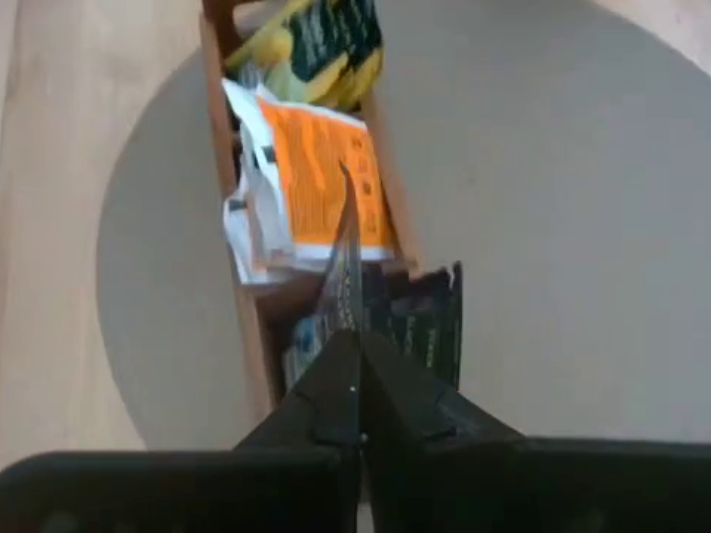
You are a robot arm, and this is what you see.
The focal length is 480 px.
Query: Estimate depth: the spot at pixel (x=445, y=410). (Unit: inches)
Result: Looks like 2.7 in.
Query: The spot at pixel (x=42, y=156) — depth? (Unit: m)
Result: It's 0.263 m away.
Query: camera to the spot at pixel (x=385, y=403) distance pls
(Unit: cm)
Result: 7.5 cm, roughly.
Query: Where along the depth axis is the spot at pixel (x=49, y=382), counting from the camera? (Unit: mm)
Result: Looks like 218 mm.
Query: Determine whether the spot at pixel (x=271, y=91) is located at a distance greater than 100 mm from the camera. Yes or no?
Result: yes
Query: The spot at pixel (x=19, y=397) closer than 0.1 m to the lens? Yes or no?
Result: no
